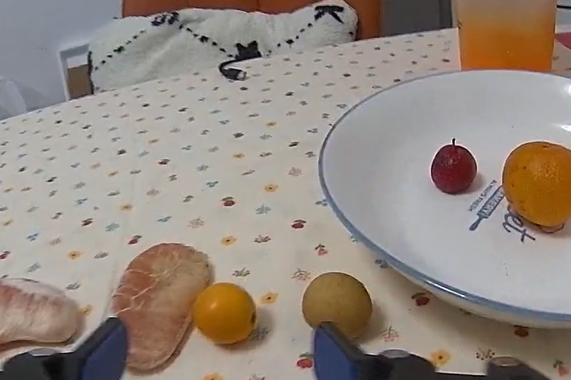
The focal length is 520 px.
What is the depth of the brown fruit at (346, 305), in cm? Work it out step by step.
Real size ~ 2.7 cm
Edge pixels: (304, 292), (371, 313)
Size in the image = sqrt((371 - 304)**2 + (313 - 292)**2) = 70 px
Depth = focal length * real size / size in the image = 520 * 2.7 / 70 = 20.1 cm
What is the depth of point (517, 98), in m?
0.263
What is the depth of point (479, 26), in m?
0.313
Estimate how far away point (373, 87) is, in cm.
37.5
